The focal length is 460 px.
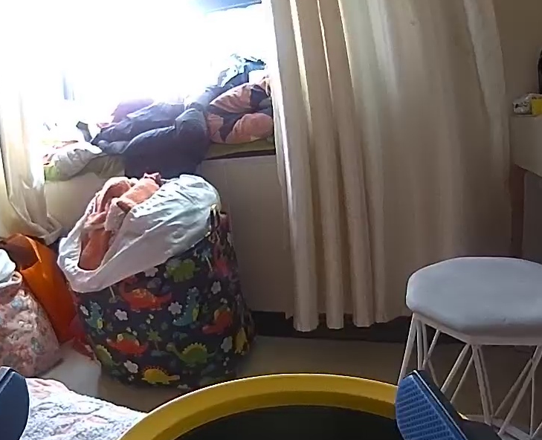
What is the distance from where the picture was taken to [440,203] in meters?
1.220

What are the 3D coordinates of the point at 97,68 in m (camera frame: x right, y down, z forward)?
(-0.956, -0.874, 2.343)

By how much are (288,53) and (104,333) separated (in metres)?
0.972

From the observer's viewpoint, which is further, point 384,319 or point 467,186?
point 384,319

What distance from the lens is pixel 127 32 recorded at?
7.486 ft

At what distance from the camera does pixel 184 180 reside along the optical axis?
1.319 metres

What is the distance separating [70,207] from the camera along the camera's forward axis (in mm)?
1767

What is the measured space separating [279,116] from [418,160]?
0.415 meters

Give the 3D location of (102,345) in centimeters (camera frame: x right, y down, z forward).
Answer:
(-50.5, 38.2, 128.0)

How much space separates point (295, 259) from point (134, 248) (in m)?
0.467

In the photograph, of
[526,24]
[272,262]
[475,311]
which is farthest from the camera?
[272,262]

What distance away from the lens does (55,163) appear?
5.701ft

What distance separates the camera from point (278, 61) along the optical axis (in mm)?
1229

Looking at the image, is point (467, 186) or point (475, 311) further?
point (467, 186)

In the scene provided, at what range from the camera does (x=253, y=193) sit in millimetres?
1474

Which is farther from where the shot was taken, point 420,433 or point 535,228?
point 535,228

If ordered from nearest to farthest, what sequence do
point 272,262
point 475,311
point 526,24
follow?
point 475,311
point 526,24
point 272,262

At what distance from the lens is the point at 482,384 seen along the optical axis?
0.644 m

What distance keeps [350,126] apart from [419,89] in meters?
0.227

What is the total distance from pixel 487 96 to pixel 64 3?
2.379 metres

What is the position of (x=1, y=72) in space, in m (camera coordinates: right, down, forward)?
(-1.063, -0.619, 1.538)

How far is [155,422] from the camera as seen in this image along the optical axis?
302mm

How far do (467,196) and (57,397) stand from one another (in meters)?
1.117
